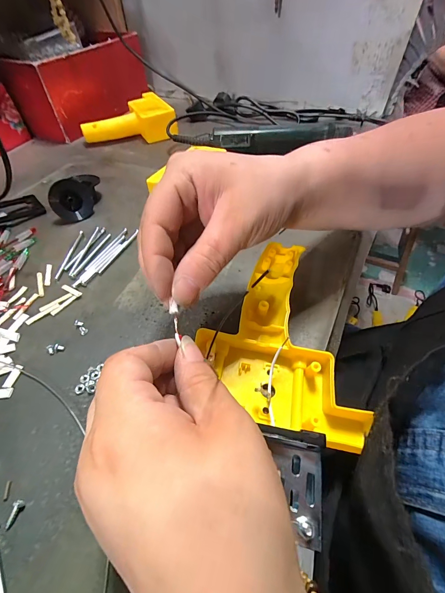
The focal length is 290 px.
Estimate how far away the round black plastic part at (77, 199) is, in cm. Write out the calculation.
Endpoints: (47, 197), (100, 197)
True span ≈ 6.7 cm
Span in pixels = 100 - 47 = 53 px
Distance = focal length * true span / span in pixels = 290 * 6.7 / 53 = 36.7 cm
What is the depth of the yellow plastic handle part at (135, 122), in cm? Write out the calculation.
Endpoints: (86, 143), (167, 103)
True span ≈ 16.7 cm
Span in pixels = sqrt((167 - 86)^2 + (143 - 103)^2) = 90 px
Distance = focal length * true span / span in pixels = 290 * 16.7 / 90 = 53.8 cm
